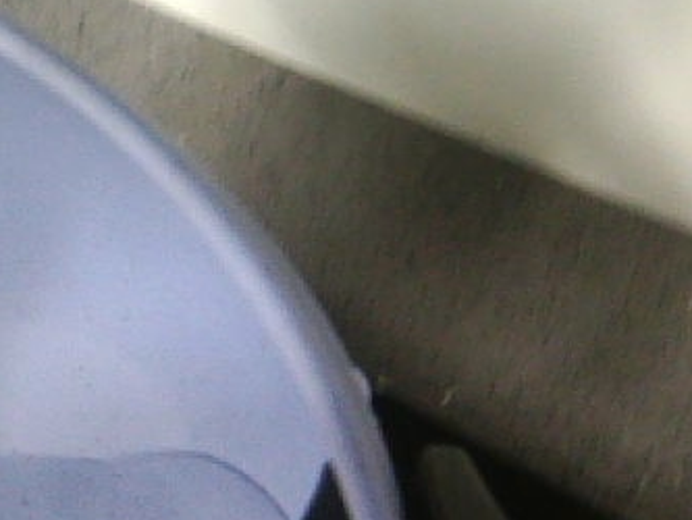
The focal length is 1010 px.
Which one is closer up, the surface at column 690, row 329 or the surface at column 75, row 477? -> The surface at column 75, row 477.
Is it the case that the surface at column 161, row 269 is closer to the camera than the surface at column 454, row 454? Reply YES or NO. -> NO.
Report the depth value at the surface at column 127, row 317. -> 14.6 cm.
